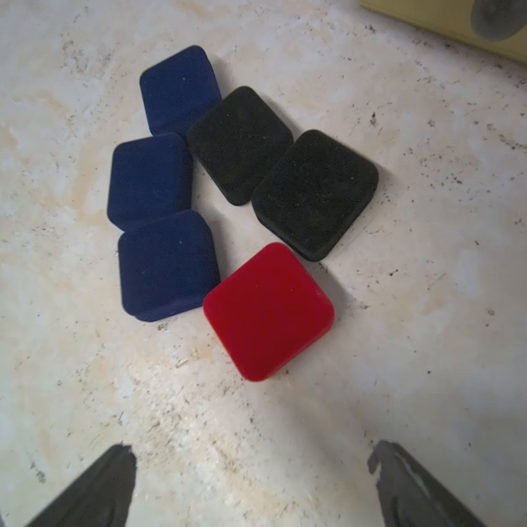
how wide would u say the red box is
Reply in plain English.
5.6 cm wide.
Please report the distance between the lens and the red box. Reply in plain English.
About 15.0 cm.
